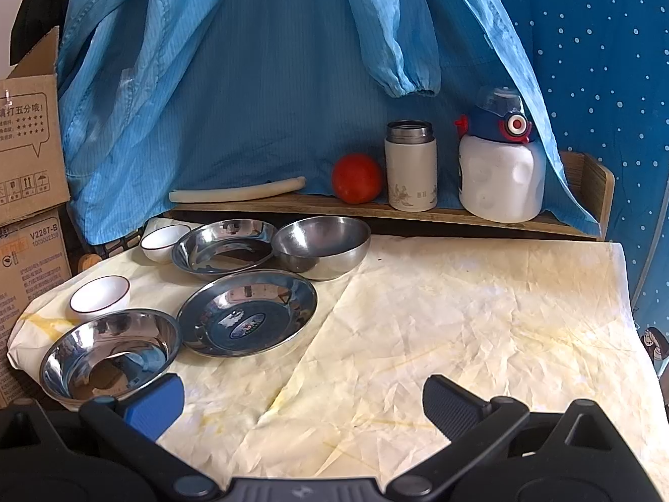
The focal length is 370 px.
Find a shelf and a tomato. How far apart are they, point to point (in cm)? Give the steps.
Shelf: pixel (399, 213), depth ≈ 46.4 cm
Tomato: pixel (357, 178), depth ≈ 47.4 cm
Offset across the image ≈ 7.2 cm
Depth offset = 47.4 - 46.4 = 1.0 cm
Total distance = √(offset across the image² + depth offset²) = √(7.2² + 1.0²) = 7.3 cm
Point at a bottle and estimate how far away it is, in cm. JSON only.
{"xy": [500, 173], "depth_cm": 36.1}
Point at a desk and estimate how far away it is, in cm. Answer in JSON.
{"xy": [474, 319], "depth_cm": 35.9}
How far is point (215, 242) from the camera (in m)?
0.56
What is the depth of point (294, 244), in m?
0.49
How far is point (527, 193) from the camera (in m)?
0.36
